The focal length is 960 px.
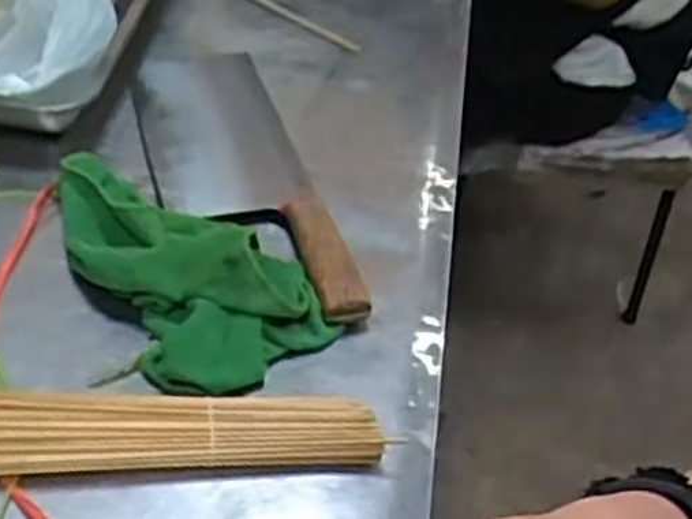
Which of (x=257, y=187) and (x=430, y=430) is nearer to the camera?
(x=430, y=430)

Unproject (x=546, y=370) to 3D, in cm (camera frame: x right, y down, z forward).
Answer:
(32.9, 18.3, 158.5)

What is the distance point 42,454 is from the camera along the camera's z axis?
500 mm

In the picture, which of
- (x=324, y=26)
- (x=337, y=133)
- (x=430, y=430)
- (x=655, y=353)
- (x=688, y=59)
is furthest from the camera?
(x=655, y=353)

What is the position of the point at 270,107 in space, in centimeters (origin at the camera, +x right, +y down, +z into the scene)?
(-6.2, -12.6, 79.5)

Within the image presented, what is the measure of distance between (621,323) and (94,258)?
1044 millimetres

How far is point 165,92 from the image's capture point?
0.80 m

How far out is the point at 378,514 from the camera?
507mm

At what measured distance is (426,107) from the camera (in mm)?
818

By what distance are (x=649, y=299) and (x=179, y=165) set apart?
1.01 meters

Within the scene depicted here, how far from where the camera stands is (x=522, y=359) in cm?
157.4

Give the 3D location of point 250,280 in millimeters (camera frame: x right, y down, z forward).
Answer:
(-57, 13, 571)

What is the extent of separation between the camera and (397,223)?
0.69 meters

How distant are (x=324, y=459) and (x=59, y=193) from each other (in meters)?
0.29

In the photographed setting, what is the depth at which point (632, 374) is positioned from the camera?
1.43 metres

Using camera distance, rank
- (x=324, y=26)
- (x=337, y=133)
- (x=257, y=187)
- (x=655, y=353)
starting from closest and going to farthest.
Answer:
1. (x=257, y=187)
2. (x=337, y=133)
3. (x=324, y=26)
4. (x=655, y=353)

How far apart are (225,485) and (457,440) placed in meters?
0.85

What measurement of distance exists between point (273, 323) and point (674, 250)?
1135mm

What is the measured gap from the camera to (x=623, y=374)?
4.650 ft

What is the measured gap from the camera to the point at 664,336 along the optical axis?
1499 millimetres

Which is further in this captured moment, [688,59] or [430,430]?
[688,59]

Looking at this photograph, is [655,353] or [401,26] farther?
[655,353]
